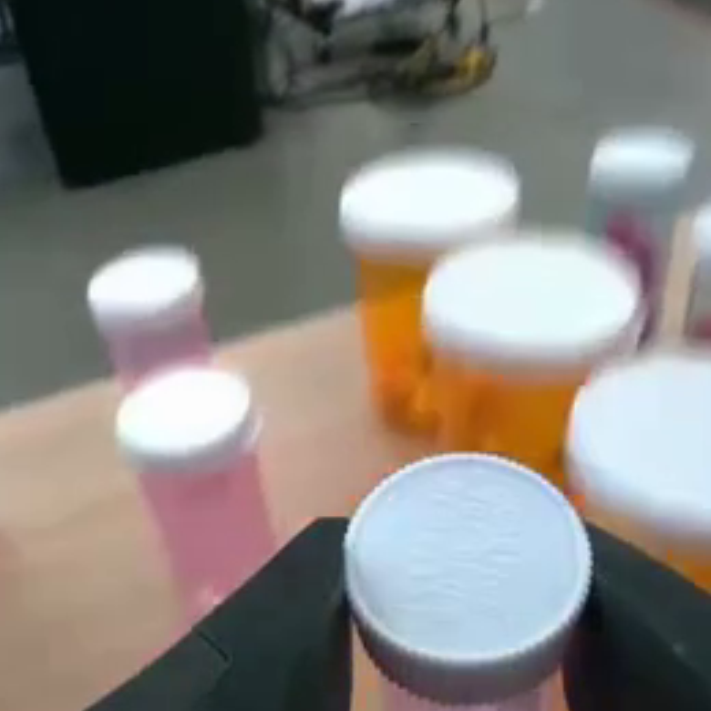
- To close the gap between the white cap at x=466, y=548 and the small pink bottle at x=187, y=414 by moving only the small pink bottle at x=187, y=414, which way should the arm slide it in the image, left or right?
= right
- Rebuilding this photo as paper cutout layers, should the small pink bottle at x=187, y=414 be placed behind the white cap at x=466, y=548?
= yes
- Does the white cap at x=466, y=548 fail to be nearer the camera than the small pink bottle at x=187, y=414?
= no
- After mirroring the image left-to-right, is the white cap at x=466, y=548 on the right or left side?
= left
